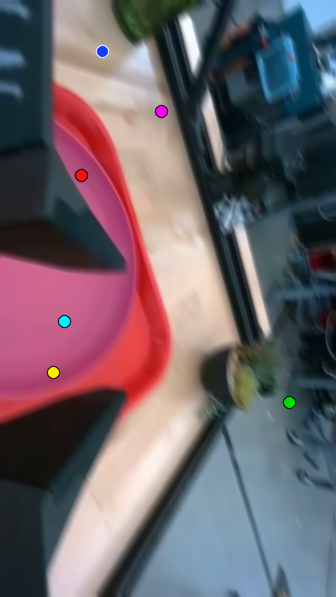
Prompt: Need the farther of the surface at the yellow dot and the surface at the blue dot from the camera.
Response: Probably the surface at the blue dot.

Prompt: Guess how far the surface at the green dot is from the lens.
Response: Roughly 3.290 meters.

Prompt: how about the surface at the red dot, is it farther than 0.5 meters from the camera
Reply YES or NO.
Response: NO

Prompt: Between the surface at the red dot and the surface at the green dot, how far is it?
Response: 3.530 meters or so.

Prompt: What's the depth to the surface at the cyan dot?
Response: Around 0.297 meters.

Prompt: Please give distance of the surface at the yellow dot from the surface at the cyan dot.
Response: Roughly 0.051 meters.

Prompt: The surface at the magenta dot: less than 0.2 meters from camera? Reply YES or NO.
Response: NO

